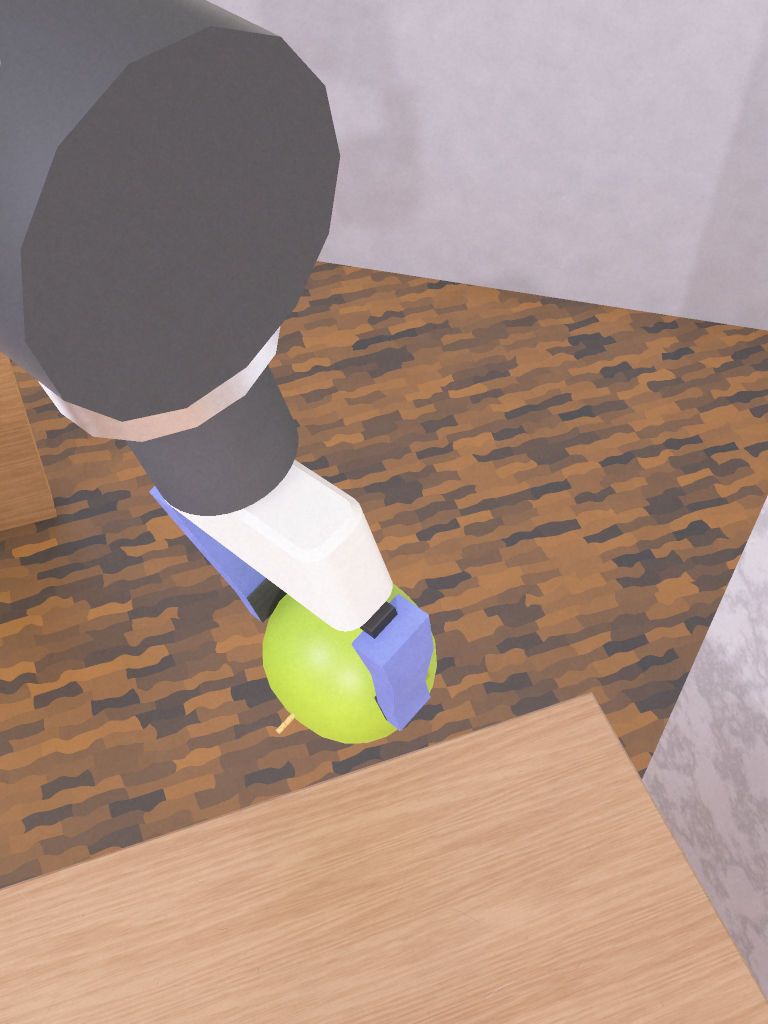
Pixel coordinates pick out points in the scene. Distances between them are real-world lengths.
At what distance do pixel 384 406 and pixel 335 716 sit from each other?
1625mm

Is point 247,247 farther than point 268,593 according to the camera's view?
No

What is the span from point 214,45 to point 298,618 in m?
0.282

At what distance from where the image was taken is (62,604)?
175.6 cm

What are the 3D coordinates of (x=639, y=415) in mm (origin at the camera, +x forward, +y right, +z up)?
(2066, 481, 181)

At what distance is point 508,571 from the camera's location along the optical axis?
5.973 ft

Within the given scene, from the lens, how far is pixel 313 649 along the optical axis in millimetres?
461

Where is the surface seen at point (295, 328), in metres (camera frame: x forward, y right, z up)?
(2.203, -0.177, 0.368)

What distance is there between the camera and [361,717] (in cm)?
46.6

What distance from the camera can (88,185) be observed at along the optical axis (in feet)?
0.723

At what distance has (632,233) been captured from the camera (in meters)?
2.133

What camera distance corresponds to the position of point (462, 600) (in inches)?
70.08

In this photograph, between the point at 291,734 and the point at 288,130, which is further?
the point at 291,734

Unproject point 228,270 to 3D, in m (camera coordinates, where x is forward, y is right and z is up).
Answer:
(0.267, -0.038, 0.059)

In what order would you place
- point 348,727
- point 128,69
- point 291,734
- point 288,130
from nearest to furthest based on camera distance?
1. point 128,69
2. point 288,130
3. point 348,727
4. point 291,734

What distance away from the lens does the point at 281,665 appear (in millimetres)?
471

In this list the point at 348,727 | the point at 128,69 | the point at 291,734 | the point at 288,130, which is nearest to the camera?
the point at 128,69

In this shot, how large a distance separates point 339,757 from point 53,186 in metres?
1.442

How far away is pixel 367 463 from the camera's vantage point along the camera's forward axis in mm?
1970

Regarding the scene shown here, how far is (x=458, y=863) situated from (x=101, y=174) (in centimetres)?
41.4

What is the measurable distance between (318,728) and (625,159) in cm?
177.6

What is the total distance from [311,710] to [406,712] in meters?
0.043
